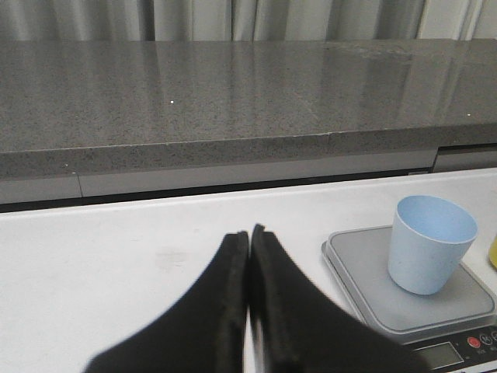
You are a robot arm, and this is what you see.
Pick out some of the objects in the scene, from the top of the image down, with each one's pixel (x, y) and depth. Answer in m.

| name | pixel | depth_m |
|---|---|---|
| light blue cup | [431, 235] | 0.399 |
| gray digital scale | [454, 329] | 0.373 |

